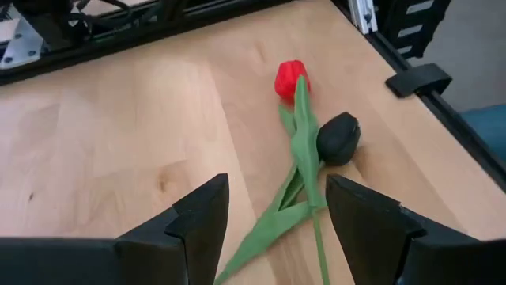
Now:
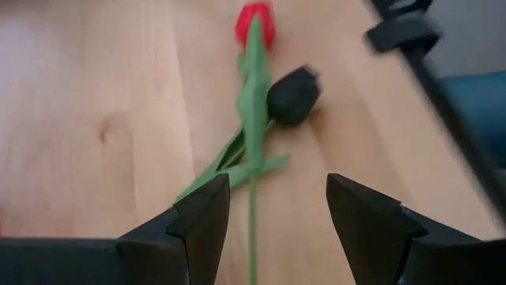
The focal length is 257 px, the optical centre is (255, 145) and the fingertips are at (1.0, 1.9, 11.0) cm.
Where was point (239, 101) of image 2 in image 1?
[292, 143]
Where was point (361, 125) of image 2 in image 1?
[400, 161]
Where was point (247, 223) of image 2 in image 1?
[317, 260]
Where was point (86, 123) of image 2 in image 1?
[145, 174]
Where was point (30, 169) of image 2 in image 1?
[96, 219]
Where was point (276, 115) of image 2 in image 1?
[325, 155]
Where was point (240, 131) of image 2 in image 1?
[295, 171]
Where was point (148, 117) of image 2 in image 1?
[203, 165]
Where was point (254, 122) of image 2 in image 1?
[310, 160]
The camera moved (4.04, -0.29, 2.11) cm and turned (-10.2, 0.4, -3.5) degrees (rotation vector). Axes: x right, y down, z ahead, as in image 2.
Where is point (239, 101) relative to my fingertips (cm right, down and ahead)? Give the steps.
Match in image 1: (292, 143)
Lens distortion: small
Corrected for the turn = (292, 143) rotated by (10.2, -0.4, 3.5) degrees = (292, 99)
Shift in x = 292 - 239 = 53 px
Pixels from centre = 292 - 255 = 37 px
Depth = (focal length * move right - pixels from centre * move ahead) / shift = (257 * 4.04 - 37 * 2.11) / 53 = (1038.28 - 78.07) / 53 = 960.21 / 53 = 18.1 cm
Right of the camera = (x - centre x) * depth / focal length = (239 - 255) * 18.1 / 257 = -1.1 cm
Down from the camera = (y - centre y) * depth / focal length = (101 - 145) * 18.1 / 257 = -3.1 cm
Offset = (right, down, depth) - fingertips = (-1.1, -3.1, 18.1) - (1.0, 1.9, 11.0) = (-2.1, -5.0, 7.1) cm
Between the fingers? no
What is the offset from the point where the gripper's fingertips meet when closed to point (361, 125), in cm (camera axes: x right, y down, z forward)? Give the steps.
Match in image 1: (400, 161)
Lens distortion: small
Corrected for the turn = (400, 161) rotated by (10.2, -0.4, 3.5) degrees = (398, 124)
Shift in x = 398 - 361 = 37 px
Pixels from centre = 398 - 255 = 143 px
Depth = (focal length * move right - pixels from centre * move ahead) / shift = (257 * 4.04 - 143 * 2.11) / 37 = (1038.28 - 301.73) / 37 = 736.55 / 37 = 19.9 cm
Right of the camera = (x - centre x) * depth / focal length = (361 - 255) * 19.9 / 257 = 8.2 cm
Down from the camera = (y - centre y) * depth / focal length = (125 - 145) * 19.9 / 257 = -1.5 cm
Offset = (right, down, depth) - fingertips = (8.2, -1.5, 19.9) - (1.0, 1.9, 11.0) = (7.2, -3.4, 8.9) cm
Between the fingers? no
